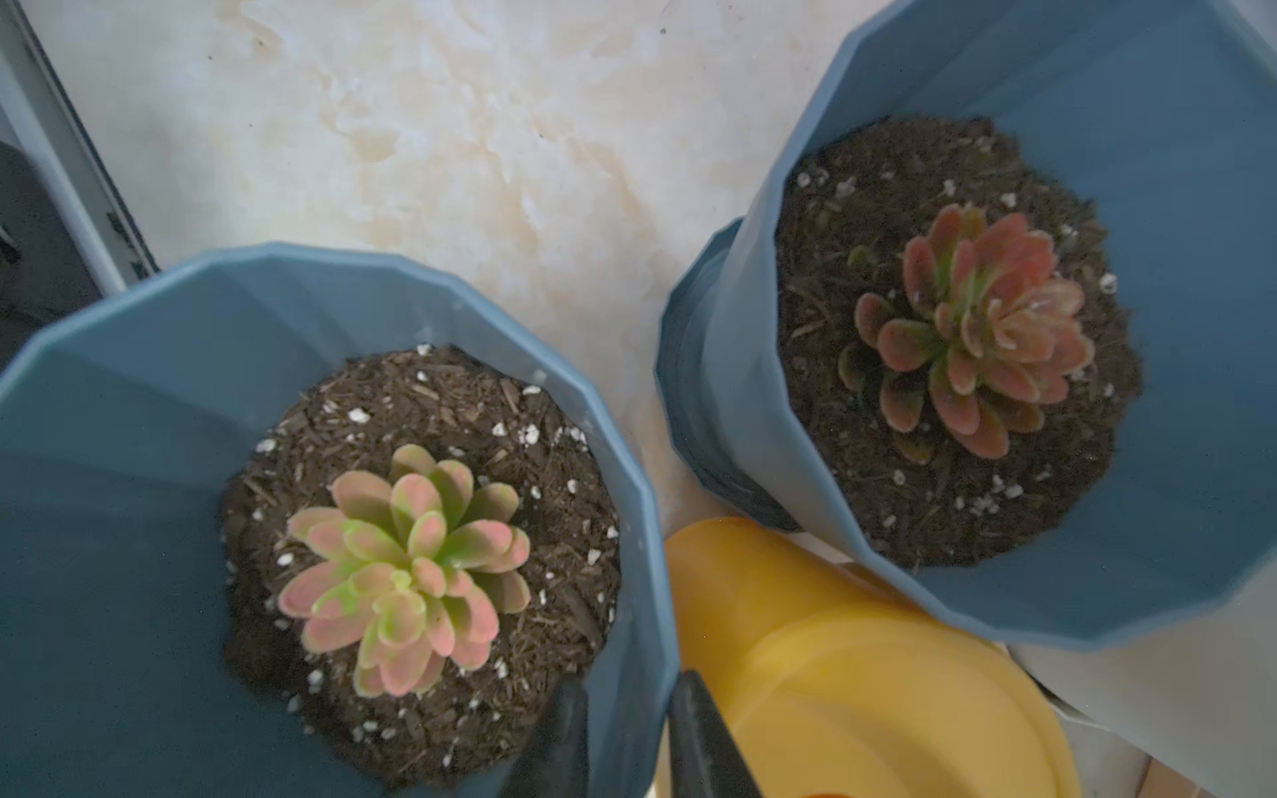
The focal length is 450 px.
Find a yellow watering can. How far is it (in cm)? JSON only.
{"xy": [866, 702], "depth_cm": 10.1}
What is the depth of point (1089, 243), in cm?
13.2
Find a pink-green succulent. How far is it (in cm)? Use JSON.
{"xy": [419, 544], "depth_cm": 12.2}
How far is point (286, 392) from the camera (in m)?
0.136
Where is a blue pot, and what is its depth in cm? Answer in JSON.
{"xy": [143, 394], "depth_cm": 11.0}
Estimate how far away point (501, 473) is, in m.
0.138
